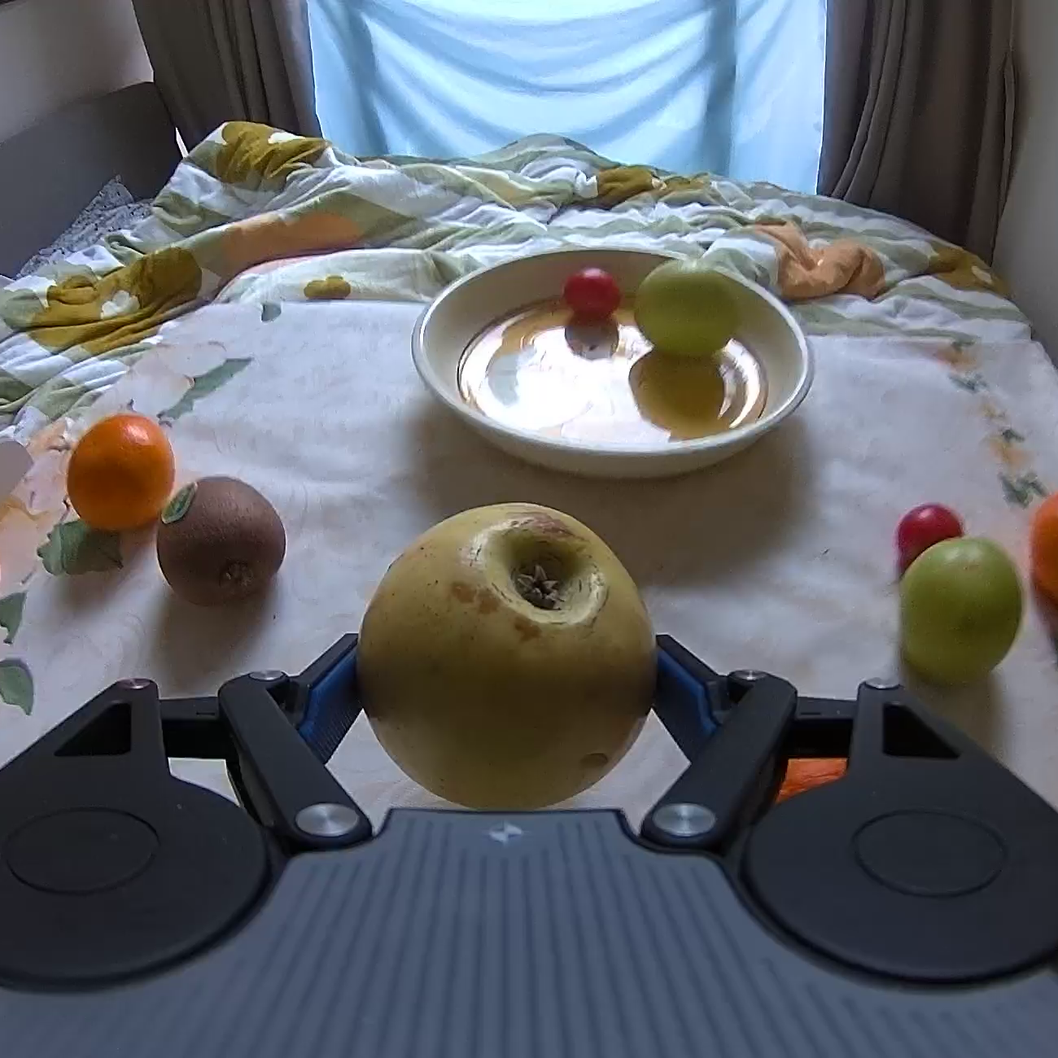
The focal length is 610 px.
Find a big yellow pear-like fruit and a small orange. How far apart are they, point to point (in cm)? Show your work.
Big yellow pear-like fruit: at (505, 640), depth ≈ 10.0 cm
Small orange: at (121, 465), depth ≈ 23.3 cm
Offset in the image plane ≈ 17.5 cm
Depth offset = 23.3 - 10.0 = 13.3 cm
Distance = sqrt(offset in the image plane^2 + depth offset^2) = sqrt(17.5^2 + 13.3^2) = 22.0 cm
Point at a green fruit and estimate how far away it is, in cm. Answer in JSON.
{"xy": [963, 596], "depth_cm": 15.5}
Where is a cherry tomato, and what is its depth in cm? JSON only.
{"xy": [592, 291], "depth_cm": 32.5}
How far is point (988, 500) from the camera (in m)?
0.228
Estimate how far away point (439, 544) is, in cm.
11.4
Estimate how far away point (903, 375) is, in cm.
29.9
